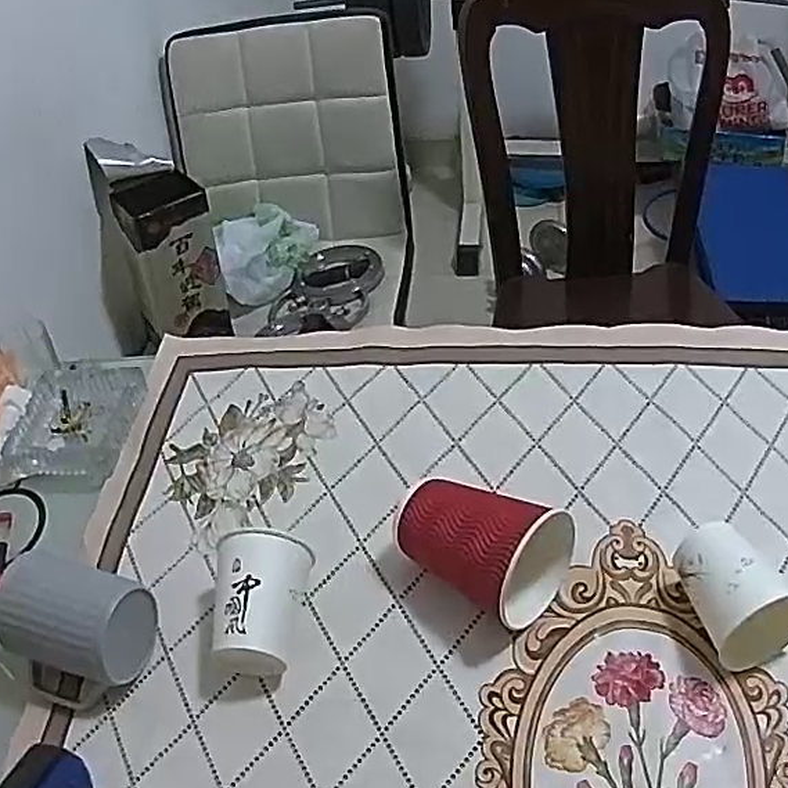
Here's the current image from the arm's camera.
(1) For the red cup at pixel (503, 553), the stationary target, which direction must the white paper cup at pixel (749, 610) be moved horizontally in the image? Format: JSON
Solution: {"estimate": "left"}
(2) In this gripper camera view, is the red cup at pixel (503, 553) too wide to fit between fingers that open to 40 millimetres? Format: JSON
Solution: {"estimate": true}
